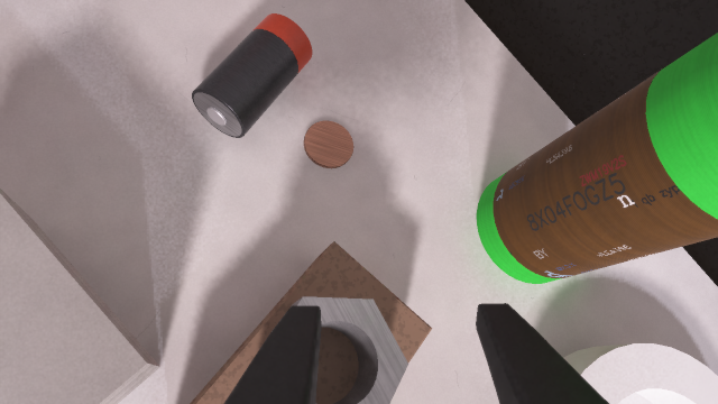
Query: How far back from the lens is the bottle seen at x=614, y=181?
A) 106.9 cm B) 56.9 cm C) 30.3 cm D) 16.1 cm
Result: D
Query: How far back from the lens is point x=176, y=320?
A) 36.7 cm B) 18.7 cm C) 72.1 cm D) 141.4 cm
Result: B
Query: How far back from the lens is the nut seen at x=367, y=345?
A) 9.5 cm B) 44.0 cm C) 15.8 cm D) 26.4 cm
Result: C
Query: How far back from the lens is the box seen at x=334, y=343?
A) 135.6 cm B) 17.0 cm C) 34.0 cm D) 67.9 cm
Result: B
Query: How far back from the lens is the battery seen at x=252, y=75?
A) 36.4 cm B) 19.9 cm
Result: B
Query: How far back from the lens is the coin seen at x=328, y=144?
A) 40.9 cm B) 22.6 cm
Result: B
